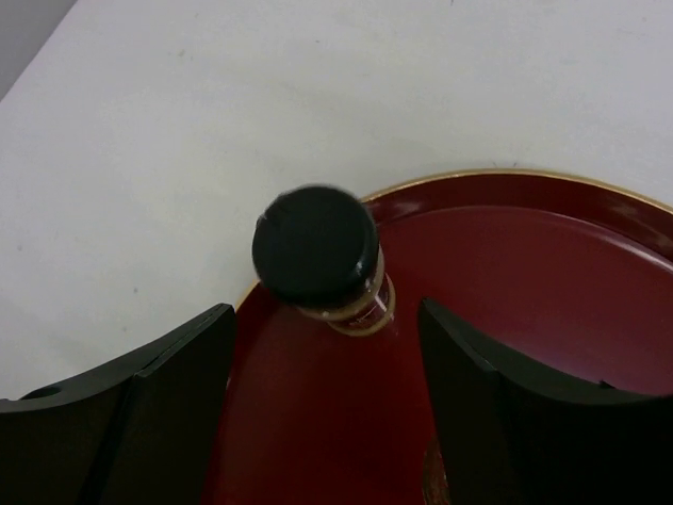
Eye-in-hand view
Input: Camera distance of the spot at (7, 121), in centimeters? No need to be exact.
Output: 32 cm
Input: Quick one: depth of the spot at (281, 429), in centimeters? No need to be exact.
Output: 22 cm
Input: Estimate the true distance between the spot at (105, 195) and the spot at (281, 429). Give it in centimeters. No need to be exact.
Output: 20 cm
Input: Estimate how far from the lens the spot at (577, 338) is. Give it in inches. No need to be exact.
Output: 8 in
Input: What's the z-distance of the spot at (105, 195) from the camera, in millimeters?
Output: 286 mm
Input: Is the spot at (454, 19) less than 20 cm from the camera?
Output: no
